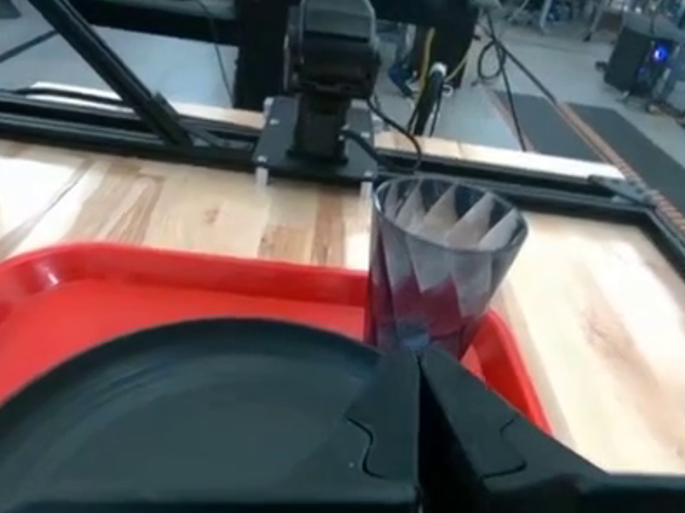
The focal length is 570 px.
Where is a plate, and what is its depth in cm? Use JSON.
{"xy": [141, 446], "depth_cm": 28.6}
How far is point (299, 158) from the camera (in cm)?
57.0
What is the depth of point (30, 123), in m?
0.561
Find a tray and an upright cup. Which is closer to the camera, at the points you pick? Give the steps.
Tray: at (54, 281), depth: about 39.0 cm
Upright cup: at (443, 262), depth: about 31.0 cm
Comparison: 31.0 < 39.0
Closer: upright cup
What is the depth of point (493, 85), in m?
3.785
